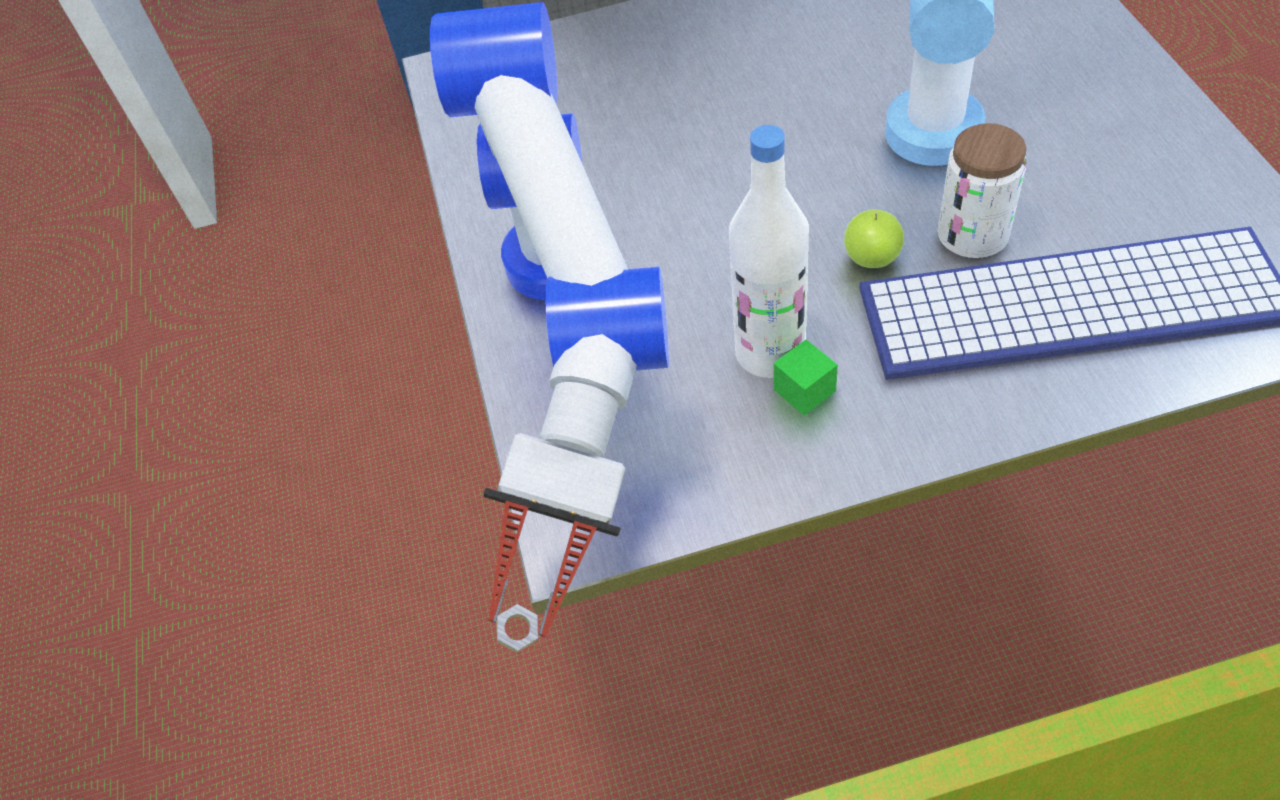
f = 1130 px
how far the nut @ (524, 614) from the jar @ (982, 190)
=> 0.66 m
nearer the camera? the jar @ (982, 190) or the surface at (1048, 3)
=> the jar @ (982, 190)
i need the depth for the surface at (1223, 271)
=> 1.20 m
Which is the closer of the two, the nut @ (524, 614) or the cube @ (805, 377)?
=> the nut
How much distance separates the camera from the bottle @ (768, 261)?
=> 1.06 m
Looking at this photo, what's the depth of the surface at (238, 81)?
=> 2.80 m
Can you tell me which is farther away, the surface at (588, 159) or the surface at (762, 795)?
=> the surface at (762, 795)
